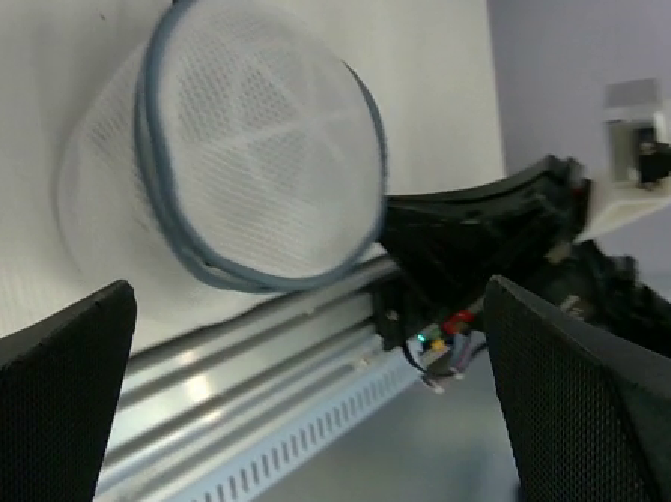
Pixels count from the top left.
the camera and the surface at <92, 114> more than 0.2 m apart?
Yes
depth of the surface at <391, 489>
Round it. Tell me briefly.
Looks like 0.59 m.
The surface at <196, 381> — depth? Round it. Tell me briefly.
Close to 0.41 m.
Is the surface at <199, 72> nearer than 0.6 m to the camera or not?
Yes
